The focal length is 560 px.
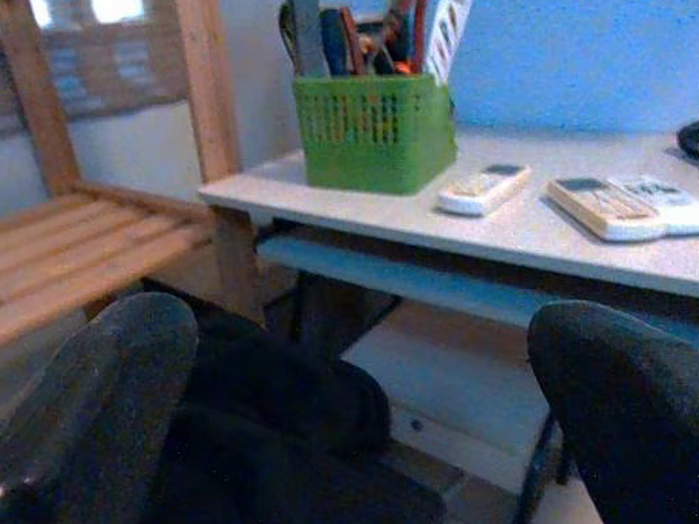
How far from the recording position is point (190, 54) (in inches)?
23.38

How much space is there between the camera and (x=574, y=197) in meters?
0.480

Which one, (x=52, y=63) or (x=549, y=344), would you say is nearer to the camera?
(x=549, y=344)

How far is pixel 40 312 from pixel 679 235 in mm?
591

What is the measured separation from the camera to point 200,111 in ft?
2.038

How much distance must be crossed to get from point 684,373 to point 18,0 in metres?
1.011

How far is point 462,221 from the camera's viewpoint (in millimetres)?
496

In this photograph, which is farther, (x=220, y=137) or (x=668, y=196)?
(x=220, y=137)

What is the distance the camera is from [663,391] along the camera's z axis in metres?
0.070

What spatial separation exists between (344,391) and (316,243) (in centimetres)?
17.0

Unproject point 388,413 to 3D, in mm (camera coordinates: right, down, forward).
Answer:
(41, 162, 585)

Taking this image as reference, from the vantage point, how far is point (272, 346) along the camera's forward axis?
511mm

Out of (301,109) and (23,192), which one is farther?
(23,192)

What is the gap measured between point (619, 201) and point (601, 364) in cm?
42.6

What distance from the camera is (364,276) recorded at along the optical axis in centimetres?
55.7

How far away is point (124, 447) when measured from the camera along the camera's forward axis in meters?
0.070

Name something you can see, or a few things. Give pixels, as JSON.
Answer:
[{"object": "bright green mesh basket", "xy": [375, 131]}]

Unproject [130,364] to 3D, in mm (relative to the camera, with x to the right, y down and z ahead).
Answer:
(-29, 14, 72)
